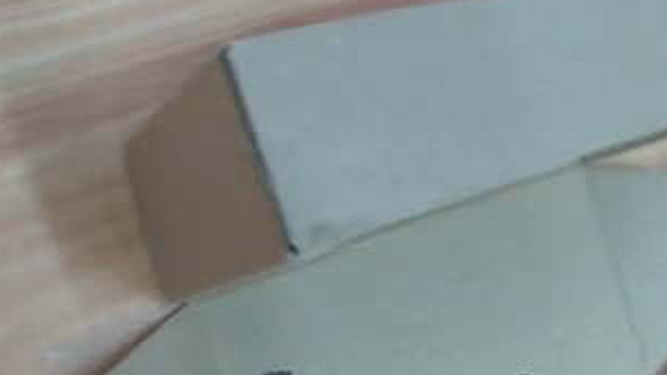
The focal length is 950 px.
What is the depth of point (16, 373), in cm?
26.9
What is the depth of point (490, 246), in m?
0.356
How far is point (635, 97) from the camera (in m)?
0.267
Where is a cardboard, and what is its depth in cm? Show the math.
Position in the image: (356, 119)
Opposite edges: (406, 8), (467, 198)
Size in the image = √((467 − 406)² + (198 − 8)²) = 200 px
Physical size ≈ 4.9 cm
Depth = focal length × physical size ÷ size in the image = 950 × 4.9 ÷ 200 = 23.3 cm
